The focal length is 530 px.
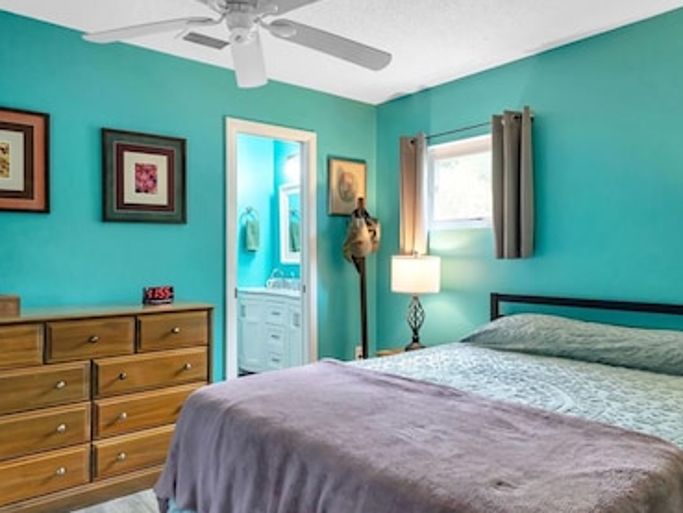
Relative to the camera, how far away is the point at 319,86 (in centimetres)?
427

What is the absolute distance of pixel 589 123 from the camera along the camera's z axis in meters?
3.21

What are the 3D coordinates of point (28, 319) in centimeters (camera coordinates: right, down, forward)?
(-149, 30, 263)

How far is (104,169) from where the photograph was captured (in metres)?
3.34

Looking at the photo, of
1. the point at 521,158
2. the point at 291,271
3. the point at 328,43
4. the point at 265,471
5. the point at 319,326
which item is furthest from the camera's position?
the point at 291,271

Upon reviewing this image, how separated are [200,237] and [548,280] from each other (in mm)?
2376

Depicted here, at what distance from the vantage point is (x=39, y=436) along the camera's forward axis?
2668 mm

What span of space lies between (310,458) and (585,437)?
81 cm

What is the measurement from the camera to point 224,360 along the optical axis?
12.6 feet

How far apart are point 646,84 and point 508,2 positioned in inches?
37.2

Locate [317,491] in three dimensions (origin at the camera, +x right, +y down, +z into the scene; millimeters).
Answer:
(-63, 649, 1472)

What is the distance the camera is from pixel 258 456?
172 centimetres

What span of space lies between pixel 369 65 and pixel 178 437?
1743mm

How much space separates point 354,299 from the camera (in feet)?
15.3

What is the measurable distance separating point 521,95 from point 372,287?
204cm

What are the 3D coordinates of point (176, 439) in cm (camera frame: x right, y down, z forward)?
(-64, 72, 213)

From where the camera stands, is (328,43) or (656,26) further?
(656,26)

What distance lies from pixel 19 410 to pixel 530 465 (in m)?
2.40

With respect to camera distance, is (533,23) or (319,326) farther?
(319,326)

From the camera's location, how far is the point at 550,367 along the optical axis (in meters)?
2.56

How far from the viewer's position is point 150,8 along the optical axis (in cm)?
292

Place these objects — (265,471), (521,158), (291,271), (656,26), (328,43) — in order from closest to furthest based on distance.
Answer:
(265,471) < (328,43) < (656,26) < (521,158) < (291,271)

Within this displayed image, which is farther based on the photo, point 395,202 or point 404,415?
point 395,202
